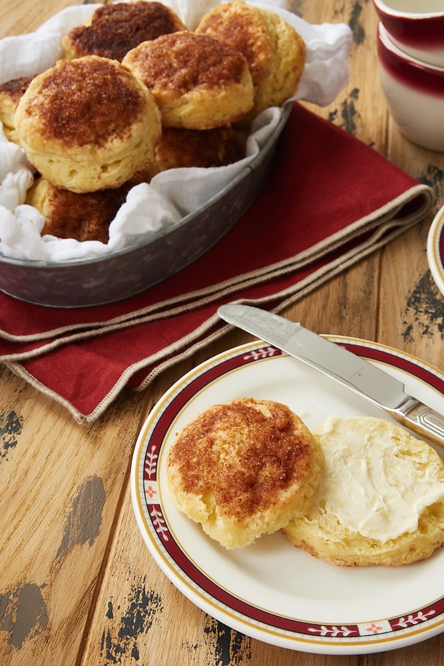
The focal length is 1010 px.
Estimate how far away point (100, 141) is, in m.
0.561
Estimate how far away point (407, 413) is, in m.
0.483
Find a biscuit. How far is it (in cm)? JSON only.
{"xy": [243, 469], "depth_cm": 45.2}
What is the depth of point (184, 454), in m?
0.467
